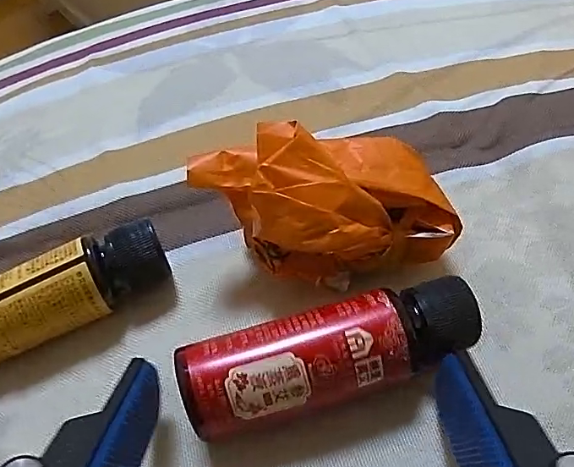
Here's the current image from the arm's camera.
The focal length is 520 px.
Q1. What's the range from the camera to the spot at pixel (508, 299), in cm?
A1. ~13.6 centimeters

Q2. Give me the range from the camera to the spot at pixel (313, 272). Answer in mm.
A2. ~135 millimeters

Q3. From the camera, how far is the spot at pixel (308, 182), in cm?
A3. ~11.9 centimeters

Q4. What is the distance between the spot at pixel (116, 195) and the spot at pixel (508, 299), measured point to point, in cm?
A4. ~13.5 centimeters

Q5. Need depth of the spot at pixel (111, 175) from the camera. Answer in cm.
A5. ~18.8 centimeters

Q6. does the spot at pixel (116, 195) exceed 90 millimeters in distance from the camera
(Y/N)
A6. Y

